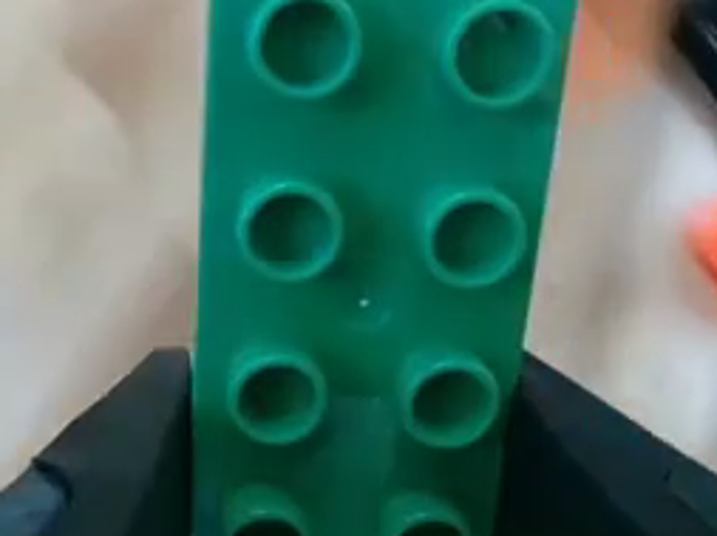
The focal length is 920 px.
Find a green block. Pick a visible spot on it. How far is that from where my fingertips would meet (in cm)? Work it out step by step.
Where the fingertips would meet: at (334, 395), depth ~ 11.0 cm
Green block: at (386, 52), depth ~ 7.5 cm
Forward = object depth - fingertip depth = 7.5 - 11.0 = -3.5 cm
Right of the fingertips ~ 0.1 cm
Down from the fingertips ~ -3.4 cm
Straight-line distance = sqrt(forward**2 + right**2 + down**2) = sqrt((-3.5)**2 + 0.1**2 + (-3.4)**2) = 4.9 cm
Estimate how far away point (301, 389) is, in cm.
8.4
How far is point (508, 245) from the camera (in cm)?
8.0
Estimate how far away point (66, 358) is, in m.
0.28
